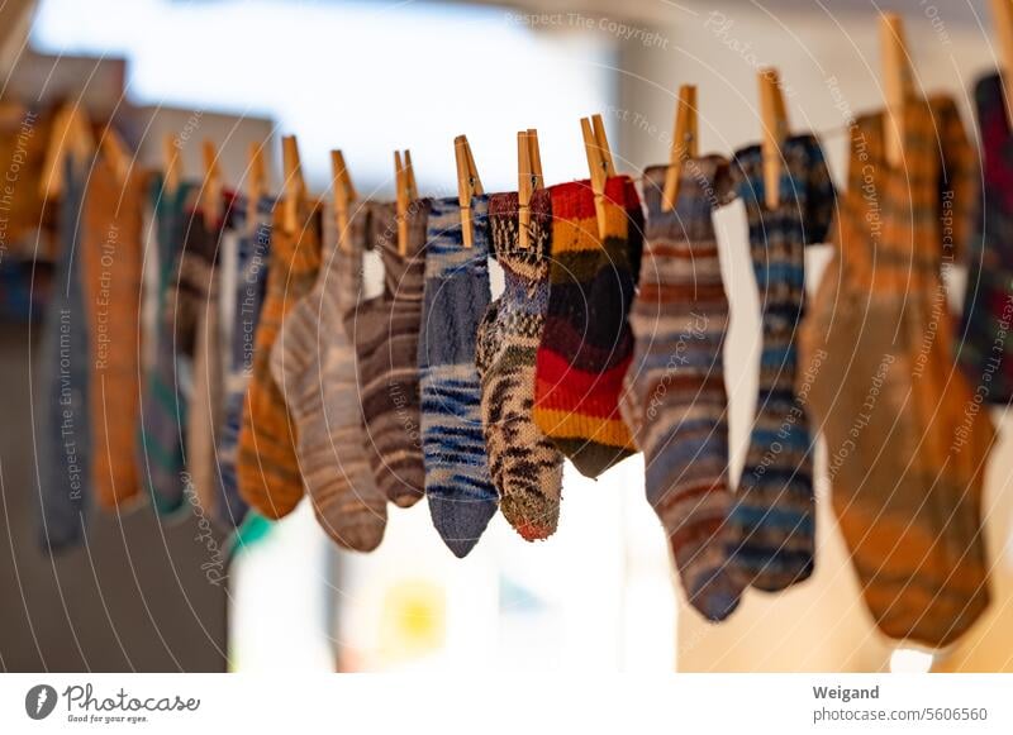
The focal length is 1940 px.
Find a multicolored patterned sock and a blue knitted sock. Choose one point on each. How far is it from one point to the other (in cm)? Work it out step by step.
Multicolored patterned sock: at (684, 383), depth: about 108.9 cm
Blue knitted sock: at (455, 376), depth: about 115.0 cm
Offset across the image: about 13.0 cm
Depth offset = 115.0 - 108.9 = 6.1 cm
Straight-line distance = sqrt(offset across the image^2 + depth offset^2) = sqrt(13.0^2 + 6.1^2) = 14.4 cm
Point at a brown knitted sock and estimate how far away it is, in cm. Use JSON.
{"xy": [332, 400], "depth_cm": 120.2}
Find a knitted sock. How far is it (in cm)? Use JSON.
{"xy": [903, 382], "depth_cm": 104.5}
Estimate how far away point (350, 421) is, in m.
1.196
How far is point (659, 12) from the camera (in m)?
1.200
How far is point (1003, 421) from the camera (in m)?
1.090
